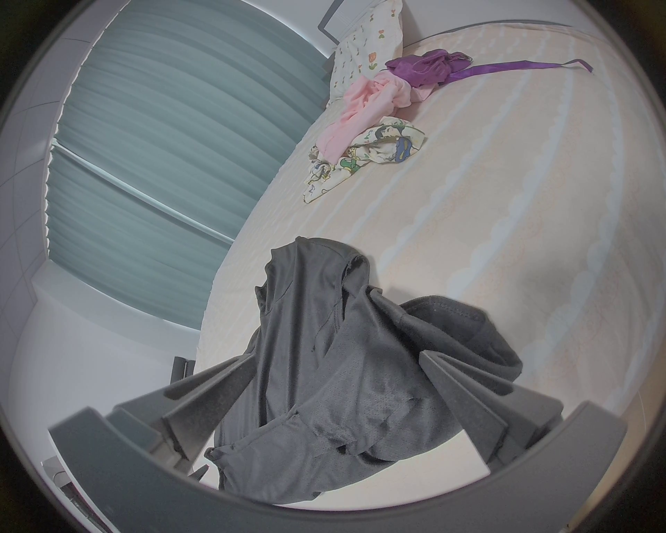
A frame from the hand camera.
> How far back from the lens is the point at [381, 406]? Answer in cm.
~10.7 cm
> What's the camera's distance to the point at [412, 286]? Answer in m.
~0.155 m
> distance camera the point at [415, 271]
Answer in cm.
~15.8 cm
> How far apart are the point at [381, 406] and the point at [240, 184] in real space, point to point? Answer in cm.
~168.0 cm
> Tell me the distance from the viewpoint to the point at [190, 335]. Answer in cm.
~198.8 cm
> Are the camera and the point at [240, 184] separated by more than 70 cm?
yep
